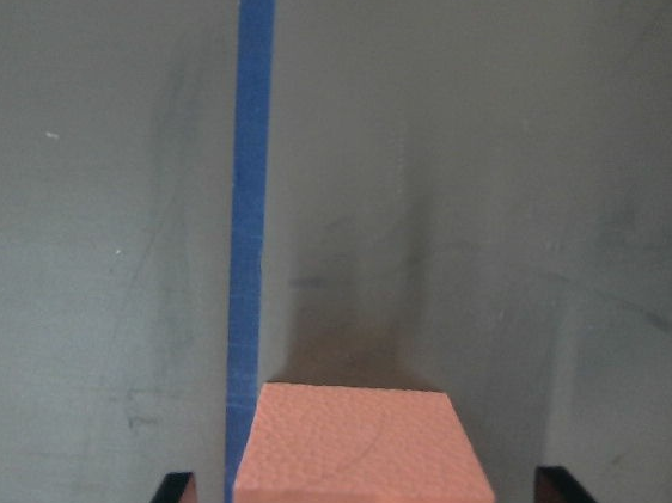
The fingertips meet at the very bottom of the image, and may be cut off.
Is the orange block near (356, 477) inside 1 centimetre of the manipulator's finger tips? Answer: no
